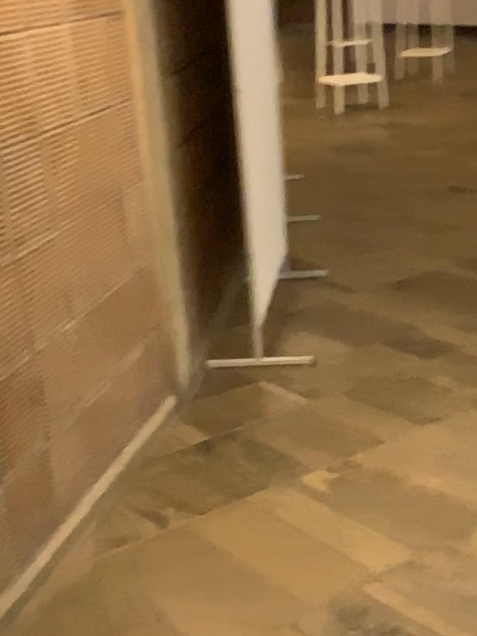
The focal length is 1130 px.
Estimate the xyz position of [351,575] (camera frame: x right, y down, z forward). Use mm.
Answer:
(285, 656, 2820)

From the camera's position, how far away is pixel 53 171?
10.0ft

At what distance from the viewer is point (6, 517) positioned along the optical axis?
2758mm

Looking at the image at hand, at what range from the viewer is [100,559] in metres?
3.01

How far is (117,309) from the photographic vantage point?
3.49 m

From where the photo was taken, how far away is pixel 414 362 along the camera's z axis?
13.8 ft

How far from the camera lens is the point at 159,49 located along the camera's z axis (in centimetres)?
409

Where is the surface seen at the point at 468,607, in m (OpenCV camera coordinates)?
(0.55, 0.69, 2.62)

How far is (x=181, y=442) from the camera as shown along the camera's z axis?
368cm

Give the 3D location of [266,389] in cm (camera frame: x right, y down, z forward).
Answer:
(10, 26, 407)

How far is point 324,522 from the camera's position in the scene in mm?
3097

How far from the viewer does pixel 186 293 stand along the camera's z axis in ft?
13.8
